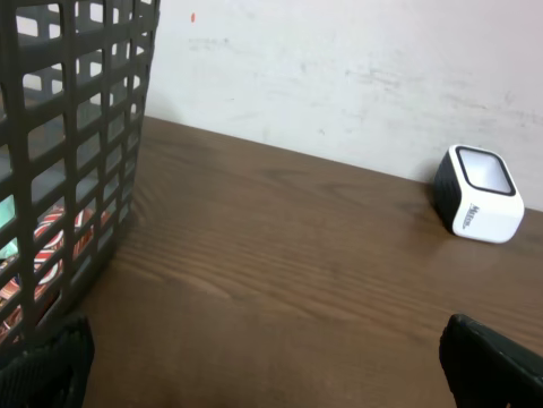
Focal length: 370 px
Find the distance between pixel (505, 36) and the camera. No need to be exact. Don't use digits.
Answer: fifty centimetres
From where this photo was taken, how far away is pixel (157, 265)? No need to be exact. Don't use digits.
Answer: thirty-three centimetres
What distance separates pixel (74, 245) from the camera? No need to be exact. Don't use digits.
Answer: twenty-three centimetres
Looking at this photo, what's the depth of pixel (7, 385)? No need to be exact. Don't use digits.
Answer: seven centimetres
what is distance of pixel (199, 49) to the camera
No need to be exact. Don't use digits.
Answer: fifty-six centimetres
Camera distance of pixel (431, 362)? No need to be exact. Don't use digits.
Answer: thirty-one centimetres
